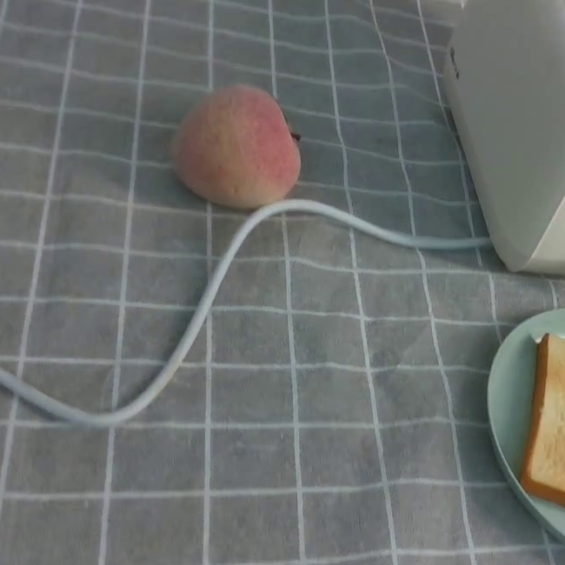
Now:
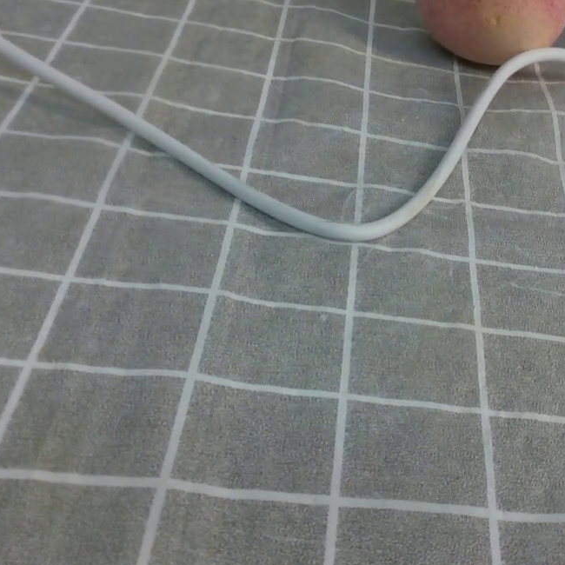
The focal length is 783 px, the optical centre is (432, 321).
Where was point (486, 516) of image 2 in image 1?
out of view
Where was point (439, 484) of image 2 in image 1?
out of view
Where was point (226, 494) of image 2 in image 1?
out of view
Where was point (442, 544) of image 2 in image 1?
out of view
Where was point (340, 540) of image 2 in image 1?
out of view
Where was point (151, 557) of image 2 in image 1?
out of view
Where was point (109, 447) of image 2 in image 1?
out of view
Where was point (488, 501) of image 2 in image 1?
out of view
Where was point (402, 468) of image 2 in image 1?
out of view
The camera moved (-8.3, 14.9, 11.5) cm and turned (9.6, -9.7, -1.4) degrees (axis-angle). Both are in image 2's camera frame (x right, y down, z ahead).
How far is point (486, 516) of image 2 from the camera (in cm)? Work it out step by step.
Match in image 1: out of view, so can't triangulate
Estimated depth: about 21.9 cm
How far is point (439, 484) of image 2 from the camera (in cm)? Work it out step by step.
Match in image 1: out of view, so can't triangulate
Estimated depth: about 22.3 cm
